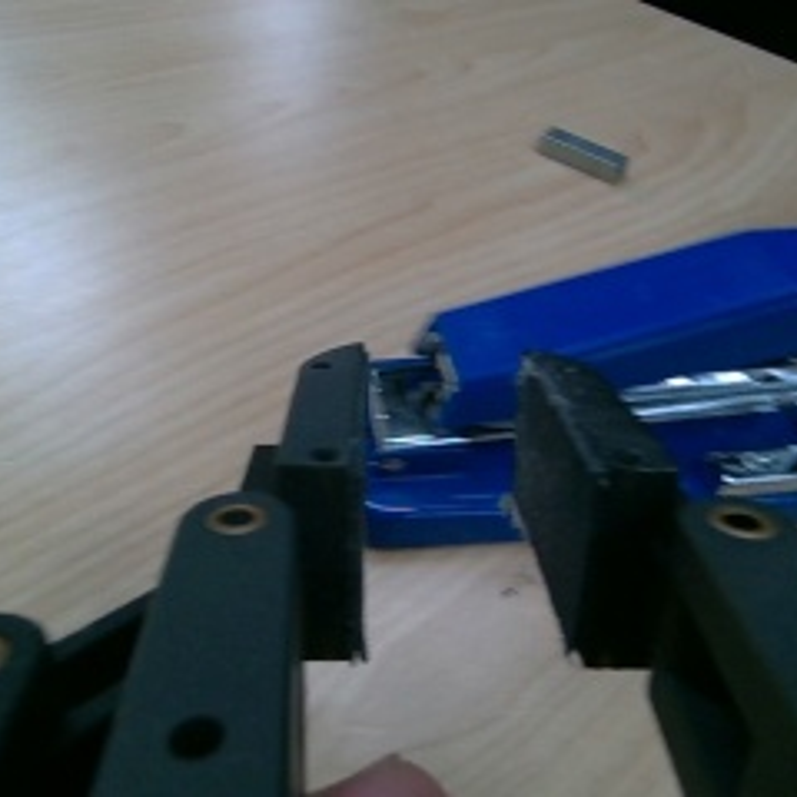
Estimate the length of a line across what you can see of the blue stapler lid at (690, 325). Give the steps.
Real size ≈ 2.7 cm
Endpoints: (674, 254), (701, 371)
Apparent size = √((701 − 674)² + (371 − 254)²) = 120 px
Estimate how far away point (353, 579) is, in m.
0.081
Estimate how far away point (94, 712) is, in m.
0.066
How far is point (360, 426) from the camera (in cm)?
8.8
